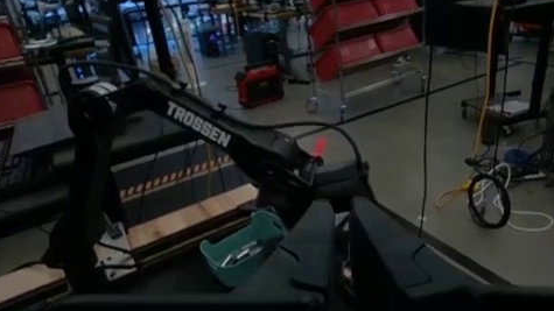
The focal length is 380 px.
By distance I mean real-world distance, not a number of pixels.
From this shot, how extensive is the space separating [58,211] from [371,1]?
328.5 centimetres

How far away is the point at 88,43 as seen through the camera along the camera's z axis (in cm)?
314.7

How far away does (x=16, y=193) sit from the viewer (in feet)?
3.125

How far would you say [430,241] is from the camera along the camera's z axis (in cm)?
193.6

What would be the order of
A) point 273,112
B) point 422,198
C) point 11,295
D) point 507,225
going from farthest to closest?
point 273,112 > point 422,198 > point 507,225 > point 11,295

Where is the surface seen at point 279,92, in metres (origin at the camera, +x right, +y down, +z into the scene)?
(0.034, -0.713, 4.308)

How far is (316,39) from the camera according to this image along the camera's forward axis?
139.91 inches

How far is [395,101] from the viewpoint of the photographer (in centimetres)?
384.5

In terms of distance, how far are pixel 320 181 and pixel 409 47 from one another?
3.653 meters

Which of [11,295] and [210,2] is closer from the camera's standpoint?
[11,295]

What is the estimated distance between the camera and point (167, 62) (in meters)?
1.491

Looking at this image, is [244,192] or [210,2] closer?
[244,192]

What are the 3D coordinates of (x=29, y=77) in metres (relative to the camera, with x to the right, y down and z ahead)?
(-1.465, -0.465, 2.318)

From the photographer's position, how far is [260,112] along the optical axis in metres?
3.990

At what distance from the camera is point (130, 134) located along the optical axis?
1043 millimetres

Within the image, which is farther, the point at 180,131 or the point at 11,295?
the point at 180,131

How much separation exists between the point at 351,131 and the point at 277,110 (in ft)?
3.214

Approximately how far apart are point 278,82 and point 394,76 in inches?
50.72

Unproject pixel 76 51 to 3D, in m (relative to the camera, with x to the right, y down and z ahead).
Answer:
(-1.624, -0.844, 3.152)

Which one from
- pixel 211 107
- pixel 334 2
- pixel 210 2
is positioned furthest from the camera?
pixel 210 2

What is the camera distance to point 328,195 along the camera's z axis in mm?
494

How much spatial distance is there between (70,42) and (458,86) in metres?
3.755

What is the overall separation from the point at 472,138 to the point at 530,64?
181.7 cm
